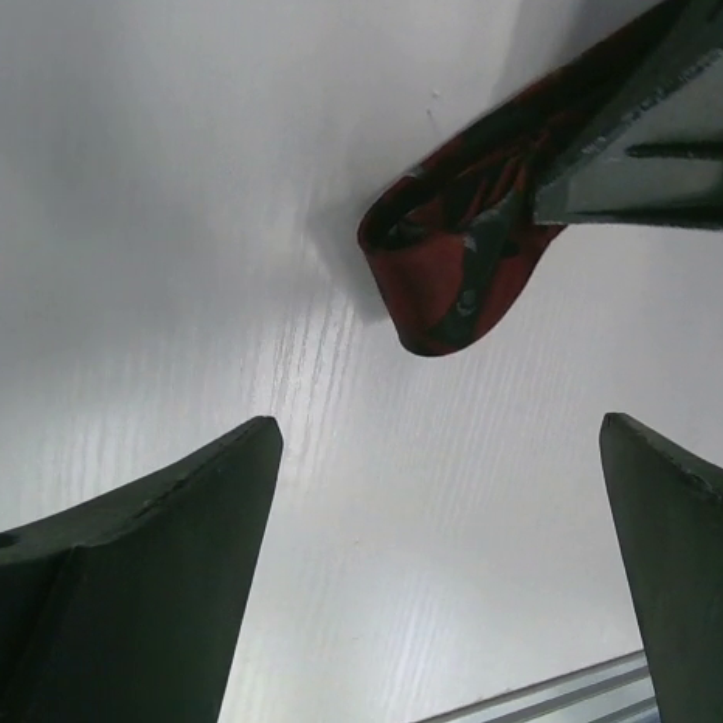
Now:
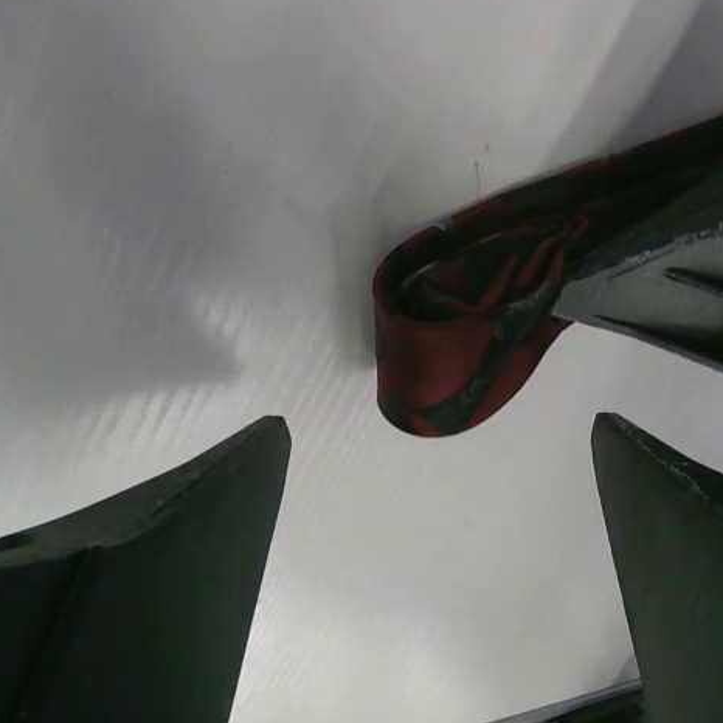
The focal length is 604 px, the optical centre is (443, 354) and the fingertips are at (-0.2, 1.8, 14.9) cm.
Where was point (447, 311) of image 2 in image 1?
[424, 237]
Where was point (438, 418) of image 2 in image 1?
[445, 335]
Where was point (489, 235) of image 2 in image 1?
[461, 171]
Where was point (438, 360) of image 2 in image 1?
[427, 281]
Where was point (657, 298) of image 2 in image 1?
[629, 180]
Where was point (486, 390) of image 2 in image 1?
[482, 300]
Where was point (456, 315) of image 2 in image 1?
[432, 240]
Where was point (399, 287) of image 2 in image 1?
[386, 235]
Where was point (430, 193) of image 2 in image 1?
[394, 148]
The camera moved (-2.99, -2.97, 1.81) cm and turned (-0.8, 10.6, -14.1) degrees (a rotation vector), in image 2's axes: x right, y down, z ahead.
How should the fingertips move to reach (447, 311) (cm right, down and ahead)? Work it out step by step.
In image 1: (424, 237)
Lens distortion: small
Corrected for the turn = (424, 237) rotated by (0.8, -10.6, 14.1) degrees = (342, 211)
Shift in x = 342 - 447 = -105 px
Pixels from centre = 342 - 443 = -101 px
Depth = (focal length * move right - pixels from centre * move ahead) / shift = (604 * (-2.99) - (-101) * 1.81) / (-105) = (-1805.96 - (-182.81)) / (-105) = -1623.15 / (-105) = 15.5 cm
Right of the camera = (x - centre x) * depth / focal length = (447 - 443) * 15.5 / 604 = 0.1 cm
Down from the camera = (y - centre y) * depth / focal length = (311 - 354) * 15.5 / 604 = -1.1 cm
Offset = (right, down, depth) - fingertips = (0.1, -1.1, 15.5) - (-0.2, 1.8, 14.9) = (0.3, -2.9, 0.6) cm
Between the fingers? no
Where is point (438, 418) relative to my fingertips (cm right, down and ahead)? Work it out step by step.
In image 1: (445, 335)
Lens distortion: small
Corrected for the turn = (445, 335) rotated by (0.8, -10.6, 14.1) degrees = (339, 313)
Shift in y = 313 - 418 = -105 px
Pixels from centre = 313 - 354 = -41 px
Depth = (focal length * move down - pixels from centre * move ahead) / shift = (604 * (-2.97) - (-41) * 1.81) / (-105) = (-1793.88 - (-74.21)) / (-105) = -1719.67 / (-105) = 16.4 cm
Right of the camera = (x - centre x) * depth / focal length = (438 - 443) * 16.4 / 604 = -0.1 cm
Down from the camera = (y - centre y) * depth / focal length = (418 - 354) * 16.4 / 604 = 1.7 cm
Offset = (right, down, depth) - fingertips = (-0.1, 1.7, 16.4) - (-0.2, 1.8, 14.9) = (0.1, -0.1, 1.5) cm
Between the fingers? maybe
